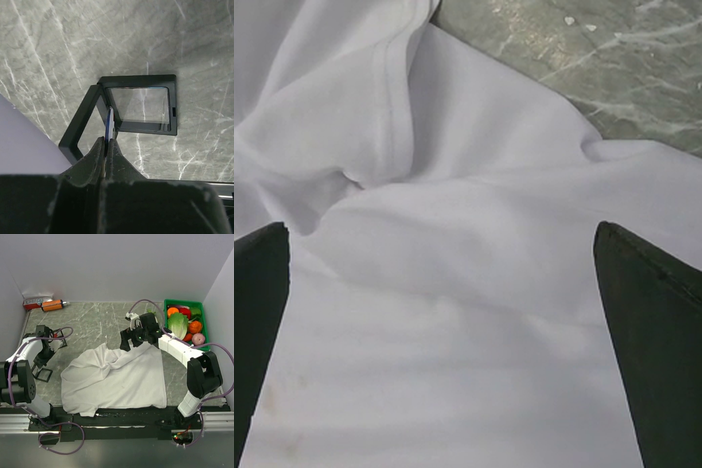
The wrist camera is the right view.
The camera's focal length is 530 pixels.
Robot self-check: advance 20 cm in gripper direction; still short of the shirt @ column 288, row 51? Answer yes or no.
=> No
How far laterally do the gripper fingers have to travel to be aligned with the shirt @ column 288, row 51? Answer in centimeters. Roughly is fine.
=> 8 to the left
